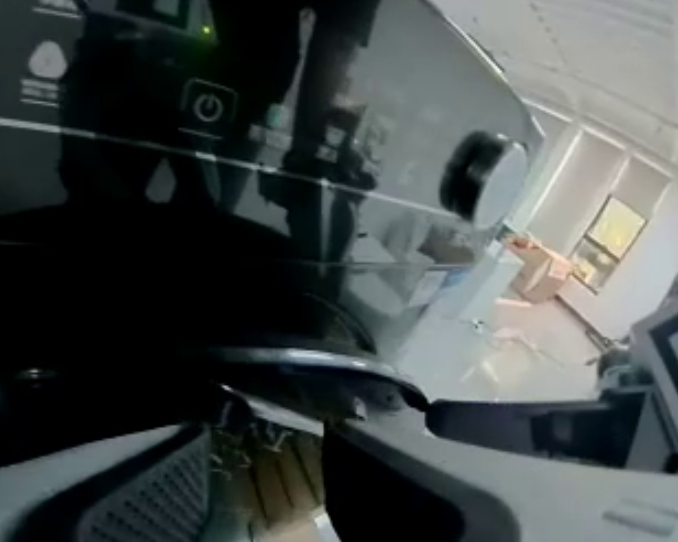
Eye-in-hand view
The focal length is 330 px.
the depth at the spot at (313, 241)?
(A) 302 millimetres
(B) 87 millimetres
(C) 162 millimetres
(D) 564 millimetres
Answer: C
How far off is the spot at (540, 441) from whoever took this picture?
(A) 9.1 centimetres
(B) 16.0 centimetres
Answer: B
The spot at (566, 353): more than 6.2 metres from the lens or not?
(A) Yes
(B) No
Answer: B
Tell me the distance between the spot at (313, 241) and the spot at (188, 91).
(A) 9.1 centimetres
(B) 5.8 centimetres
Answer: A
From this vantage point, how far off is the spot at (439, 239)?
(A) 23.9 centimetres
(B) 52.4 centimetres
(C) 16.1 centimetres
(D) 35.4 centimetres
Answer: A
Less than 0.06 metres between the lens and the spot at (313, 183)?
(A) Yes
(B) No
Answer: B
